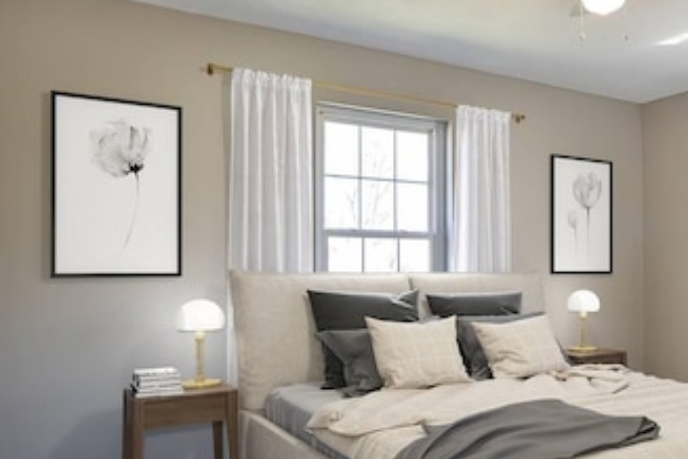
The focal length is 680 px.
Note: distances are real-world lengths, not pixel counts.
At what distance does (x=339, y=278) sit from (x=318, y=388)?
2.45ft

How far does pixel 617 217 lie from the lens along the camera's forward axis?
548cm

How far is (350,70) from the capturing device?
4.53m

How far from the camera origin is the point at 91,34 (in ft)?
12.9

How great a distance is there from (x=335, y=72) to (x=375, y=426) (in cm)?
257

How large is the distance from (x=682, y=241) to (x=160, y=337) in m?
3.97

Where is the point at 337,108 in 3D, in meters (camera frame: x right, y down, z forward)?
(-0.02, -0.78, 4.54)

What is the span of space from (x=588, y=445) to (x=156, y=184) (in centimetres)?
276

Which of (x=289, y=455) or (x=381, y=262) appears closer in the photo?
(x=289, y=455)

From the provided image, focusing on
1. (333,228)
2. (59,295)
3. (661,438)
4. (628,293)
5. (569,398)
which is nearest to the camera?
(661,438)

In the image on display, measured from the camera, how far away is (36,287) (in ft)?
12.3

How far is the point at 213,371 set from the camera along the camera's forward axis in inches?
159

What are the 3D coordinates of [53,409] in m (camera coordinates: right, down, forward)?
(-1.44, 0.92, 3.73)

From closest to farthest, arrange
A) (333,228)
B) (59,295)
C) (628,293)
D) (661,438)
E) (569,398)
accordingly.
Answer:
(661,438), (569,398), (59,295), (333,228), (628,293)

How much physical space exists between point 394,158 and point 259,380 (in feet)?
5.83

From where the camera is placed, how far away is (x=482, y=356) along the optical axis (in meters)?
3.74

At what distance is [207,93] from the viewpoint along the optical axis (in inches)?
164

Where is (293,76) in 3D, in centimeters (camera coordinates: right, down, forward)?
(-28, -92, 432)

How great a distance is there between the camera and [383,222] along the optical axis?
4.64 m

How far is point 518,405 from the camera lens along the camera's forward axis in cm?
249

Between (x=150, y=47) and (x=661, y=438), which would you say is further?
(x=150, y=47)

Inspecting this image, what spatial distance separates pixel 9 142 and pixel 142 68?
76 cm
